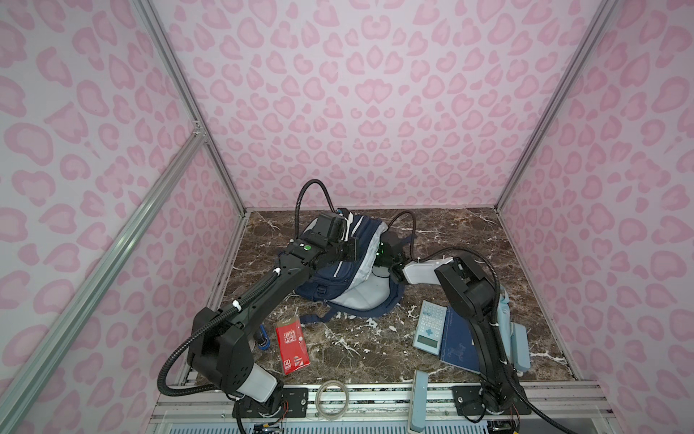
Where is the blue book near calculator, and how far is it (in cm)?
(458, 348), 83.4 cm
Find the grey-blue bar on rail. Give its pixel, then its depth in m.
(420, 395), 0.751 m
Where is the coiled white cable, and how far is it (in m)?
(328, 382), 0.765 m
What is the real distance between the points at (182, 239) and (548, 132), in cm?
130.3
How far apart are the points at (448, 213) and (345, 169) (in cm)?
50.0
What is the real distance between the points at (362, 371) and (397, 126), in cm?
82.8
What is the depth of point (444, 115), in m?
0.951
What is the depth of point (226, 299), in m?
0.954
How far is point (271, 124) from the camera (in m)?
0.965
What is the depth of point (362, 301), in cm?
93.2
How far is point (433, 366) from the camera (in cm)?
80.8
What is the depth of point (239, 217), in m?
1.266
